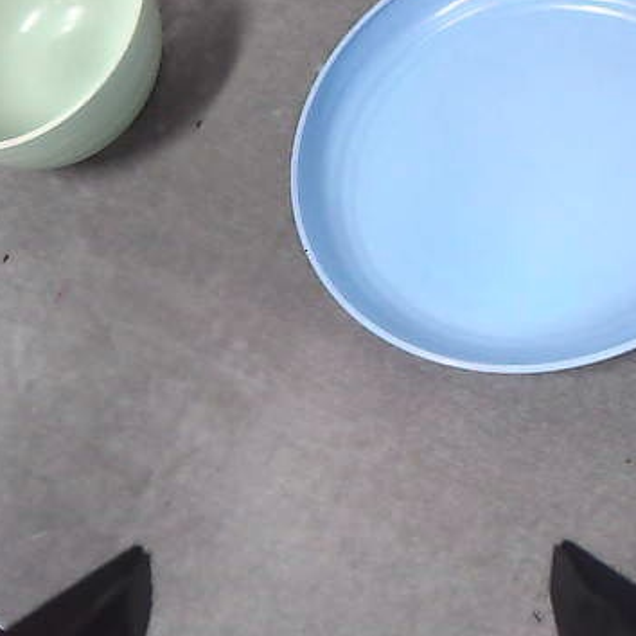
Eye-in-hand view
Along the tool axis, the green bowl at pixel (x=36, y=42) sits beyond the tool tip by 0.384 m.
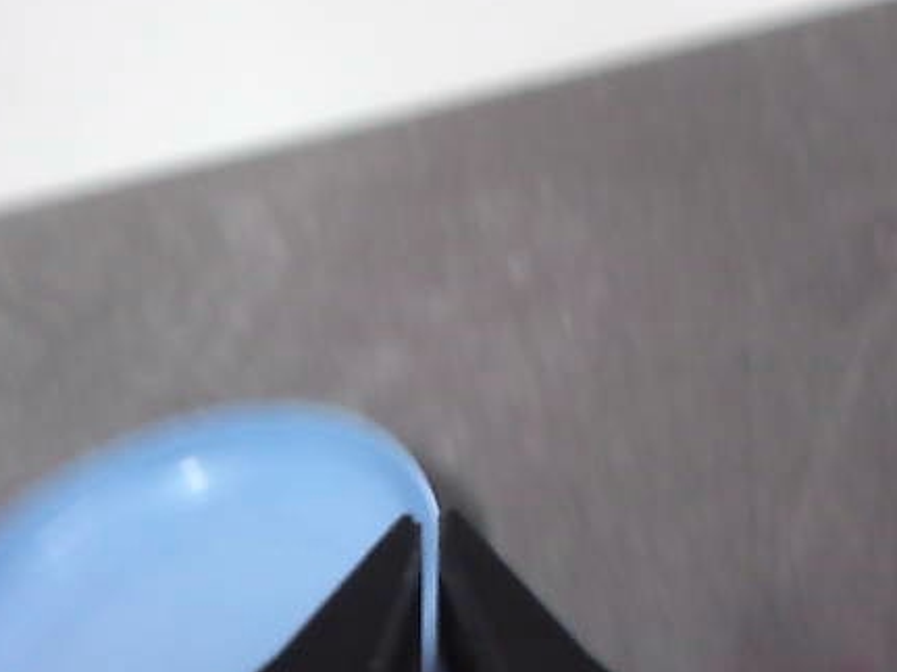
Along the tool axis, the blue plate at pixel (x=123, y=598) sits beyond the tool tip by 0.185 m.
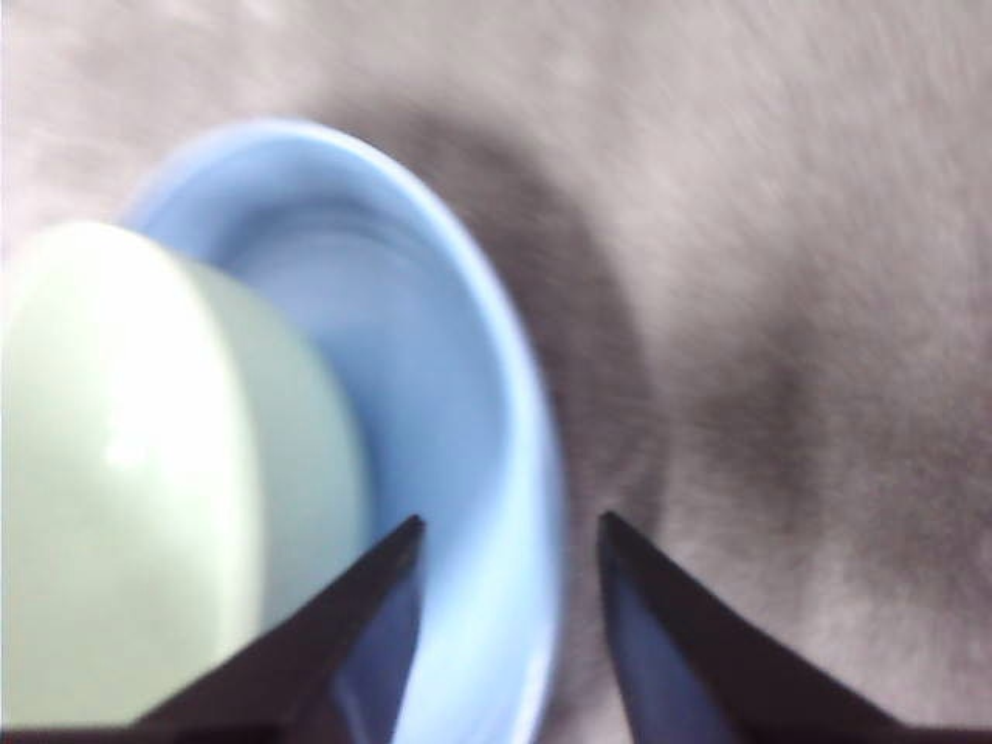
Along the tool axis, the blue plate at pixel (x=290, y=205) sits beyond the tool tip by 0.097 m.
